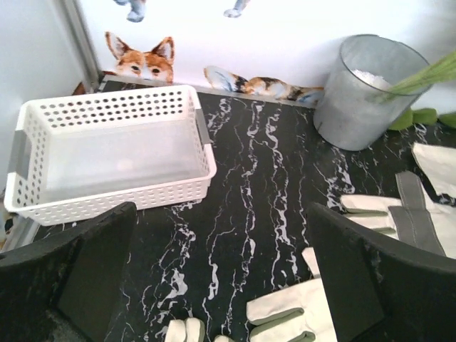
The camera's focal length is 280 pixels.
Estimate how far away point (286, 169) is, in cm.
54.3
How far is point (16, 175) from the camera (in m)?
0.40
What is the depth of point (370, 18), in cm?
49.9
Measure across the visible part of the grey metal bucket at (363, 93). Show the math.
Physical span: about 22.1 cm
Opposite edges: (350, 150), (396, 41)
Apparent span = sqrt((396 - 350)^2 + (150 - 41)^2) = 118 px
